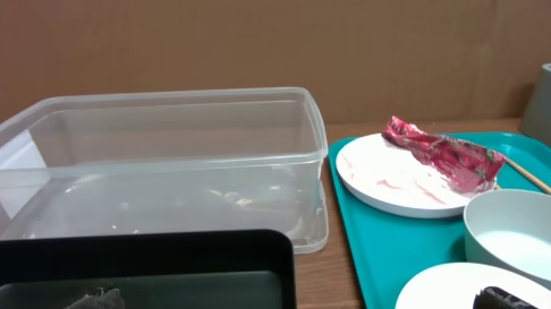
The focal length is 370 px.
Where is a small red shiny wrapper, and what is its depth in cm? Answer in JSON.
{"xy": [469, 163], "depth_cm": 40.5}
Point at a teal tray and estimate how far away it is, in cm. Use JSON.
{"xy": [401, 245], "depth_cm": 35.7}
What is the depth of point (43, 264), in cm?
31.1
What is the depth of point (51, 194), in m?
0.295
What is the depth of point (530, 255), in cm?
33.7
